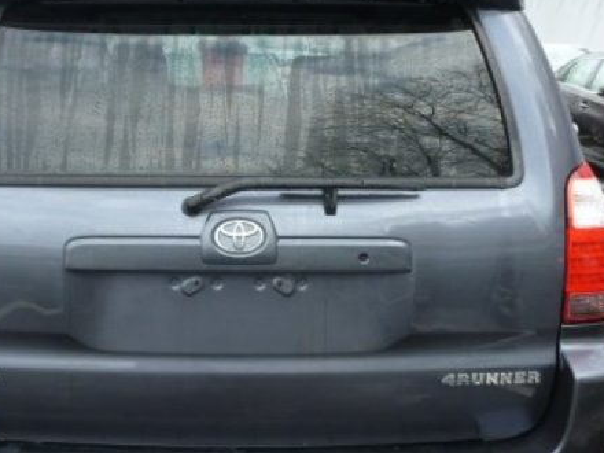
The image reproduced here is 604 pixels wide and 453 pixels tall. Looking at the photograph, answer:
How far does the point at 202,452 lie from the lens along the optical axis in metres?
2.17

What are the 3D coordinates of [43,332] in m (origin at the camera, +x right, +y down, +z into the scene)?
(-0.63, 0.26, 2.07)

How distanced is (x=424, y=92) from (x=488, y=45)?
21 centimetres

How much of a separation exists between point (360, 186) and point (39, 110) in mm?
830

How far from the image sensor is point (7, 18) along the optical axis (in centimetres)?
217

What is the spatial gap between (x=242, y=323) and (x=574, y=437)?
874mm

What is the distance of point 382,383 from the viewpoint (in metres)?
2.14

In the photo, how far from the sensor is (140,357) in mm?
2086

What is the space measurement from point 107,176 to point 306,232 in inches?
20.0

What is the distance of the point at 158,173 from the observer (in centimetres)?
212

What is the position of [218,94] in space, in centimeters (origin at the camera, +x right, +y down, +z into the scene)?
(-21, -34, 219)

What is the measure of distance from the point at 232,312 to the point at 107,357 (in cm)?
32

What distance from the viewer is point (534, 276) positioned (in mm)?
2187

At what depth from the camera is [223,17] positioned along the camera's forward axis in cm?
222

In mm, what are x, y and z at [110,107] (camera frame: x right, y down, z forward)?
(-486, -301, 2158)

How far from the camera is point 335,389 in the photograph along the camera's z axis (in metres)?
2.13

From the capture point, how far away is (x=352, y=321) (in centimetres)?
212

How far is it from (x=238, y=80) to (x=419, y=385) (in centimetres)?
88
